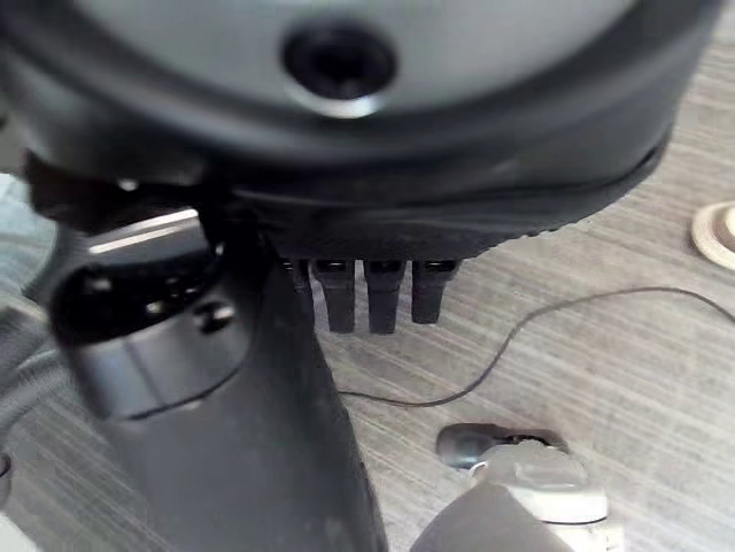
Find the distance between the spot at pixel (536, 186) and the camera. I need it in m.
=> About 0.062 m from the camera.
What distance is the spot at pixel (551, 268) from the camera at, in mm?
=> Roughly 606 mm.
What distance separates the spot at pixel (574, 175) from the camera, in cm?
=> The spot at pixel (574, 175) sits about 6.1 cm away.
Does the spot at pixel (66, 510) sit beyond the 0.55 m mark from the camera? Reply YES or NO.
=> YES
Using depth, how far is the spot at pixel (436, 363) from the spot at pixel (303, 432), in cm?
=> I'd say 56.9 cm.
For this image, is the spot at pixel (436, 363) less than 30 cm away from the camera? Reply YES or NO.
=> NO
